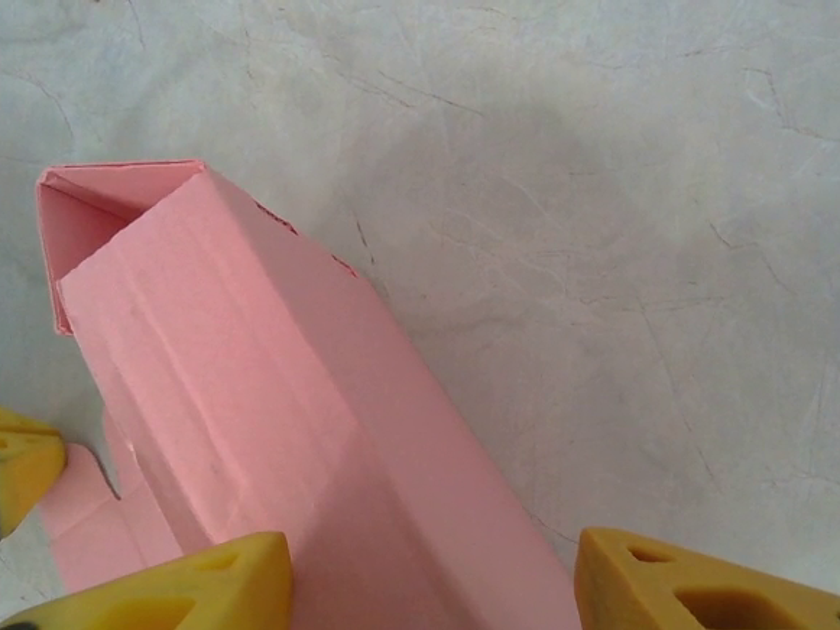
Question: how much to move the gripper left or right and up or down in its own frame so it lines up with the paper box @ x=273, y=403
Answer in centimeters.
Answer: Left: 2.7 cm and up: 2.0 cm

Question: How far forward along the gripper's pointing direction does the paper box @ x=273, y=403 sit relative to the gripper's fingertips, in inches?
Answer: About 0.6 in

